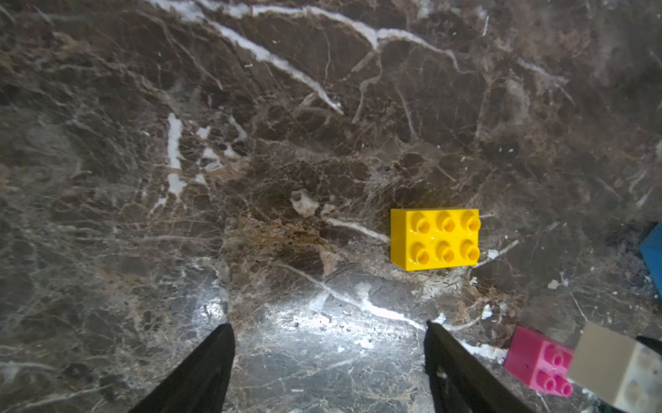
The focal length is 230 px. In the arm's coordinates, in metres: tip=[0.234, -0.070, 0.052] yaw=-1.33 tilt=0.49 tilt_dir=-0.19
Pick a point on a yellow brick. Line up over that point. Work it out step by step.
Yellow brick: pixel (433, 235)
Going straight down, the gripper lands at: (311, 294)
Offset right in the picture ≈ 0.066 m
Offset up in the picture ≈ 0.034 m
Picture right, in the arm's axes = (cos(yaw), sin(yaw)) = (cos(-1.33), sin(-1.33)) = (0.238, -0.971)
Picture up, in the arm's axes = (-sin(yaw), cos(yaw)) = (0.971, 0.238)
Move = offset right × picture right + offset up × picture up = 0.066 × (0.238, -0.971) + 0.034 × (0.971, 0.238) = (0.049, -0.056) m
New position = tip + move = (0.234, -0.070) + (0.049, -0.056) = (0.283, -0.126) m
Length of the move = √(0.049² + (-0.056)²) = 0.074 m
Lined up before moving (within 0.02 m)? 0.074 ≥ 0.02, so no
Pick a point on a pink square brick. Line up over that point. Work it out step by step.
Pink square brick: pixel (539, 359)
Going straight down, the gripper lands at: (311, 294)
Offset right in the picture ≈ 0.151 m
Offset up in the picture ≈ -0.046 m
Picture right, in the arm's axes = (cos(yaw), sin(yaw)) = (cos(-1.33), sin(-1.33)) = (0.238, -0.971)
Picture up, in the arm's axes = (-sin(yaw), cos(yaw)) = (0.971, 0.238)
Move = offset right × picture right + offset up × picture up = 0.151 × (0.238, -0.971) + (-0.046) × (0.971, 0.238) = (-0.009, -0.158) m
New position = tip + move = (0.234, -0.070) + (-0.009, -0.158) = (0.225, -0.228) m
Length of the move = √((-0.009)² + (-0.158)²) = 0.158 m
Lined up before moving (within 0.02 m)? 0.158 ≥ 0.02, so no
